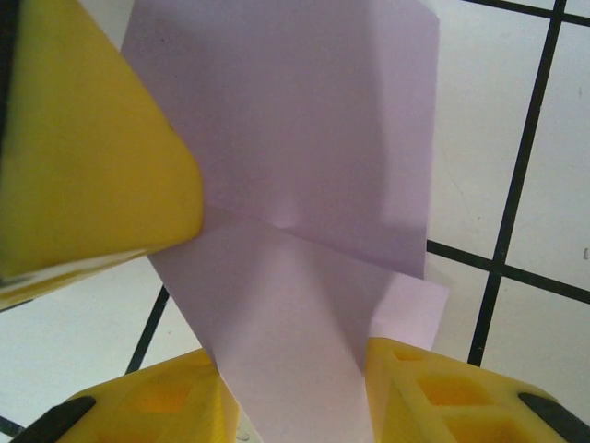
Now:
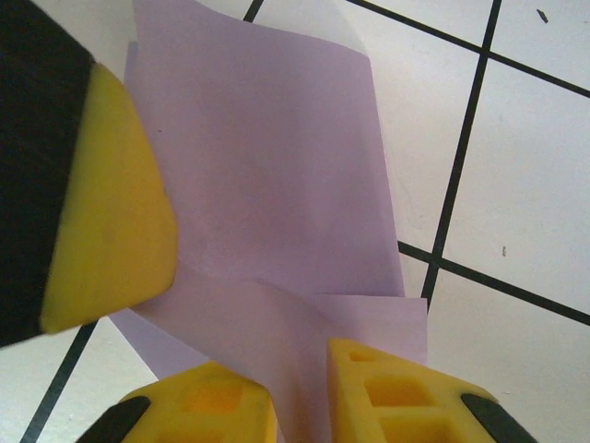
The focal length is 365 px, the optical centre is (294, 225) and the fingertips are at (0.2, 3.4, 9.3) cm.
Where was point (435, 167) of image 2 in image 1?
[496, 161]
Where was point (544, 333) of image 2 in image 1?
out of view
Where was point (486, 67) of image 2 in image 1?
[559, 32]
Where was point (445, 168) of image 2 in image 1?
[508, 160]
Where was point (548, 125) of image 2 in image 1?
out of view
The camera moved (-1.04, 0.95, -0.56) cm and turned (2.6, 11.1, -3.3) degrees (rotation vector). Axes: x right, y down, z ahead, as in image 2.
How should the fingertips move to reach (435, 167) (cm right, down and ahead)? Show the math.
Same point in image 1: (496, 161)
Lens distortion: small
With the camera's turn undone = (496, 161) rotated by (-2.6, -11.1, 3.3) degrees = (413, 191)
Disparity in y = 191 - 167 = 24 px
Pixels from centre = 191 - 225 = -34 px
Depth = (focal length * move down - pixels from centre * move ahead) / disparity = (365 * 0.95 - (-34) * (-0.56)) / 24 = (346.75 - 19.04) / 24 = 327.71 / 24 = 13.7 cm
Right of the camera = (x - centre x) * depth / focal length = (435 - 294) * 13.7 / 365 = 5.3 cm
Down from the camera = (y - centre y) * depth / focal length = (167 - 225) * 13.7 / 365 = -2.2 cm
Offset = (right, down, depth) - fingertips = (5.3, -2.2, 13.7) - (0.2, 3.4, 9.3) = (5.1, -5.6, 4.4) cm
Between the fingers? no
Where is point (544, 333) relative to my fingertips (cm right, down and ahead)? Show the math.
Same point in image 1: out of view, so can't triangulate
Depth ≈ 12.9 cm
Right of the camera = (x - centre x) * depth / focal length = (544 - 294) * 12.9 / 365 = 8.8 cm
Down from the camera = (y - centre y) * depth / focal length = (333 - 225) * 12.9 / 365 = 3.8 cm
Offset = (right, down, depth) - fingertips = (8.8, 3.8, 12.9) - (0.2, 3.4, 9.3) = (8.6, 0.4, 3.6) cm
Between the fingers? no
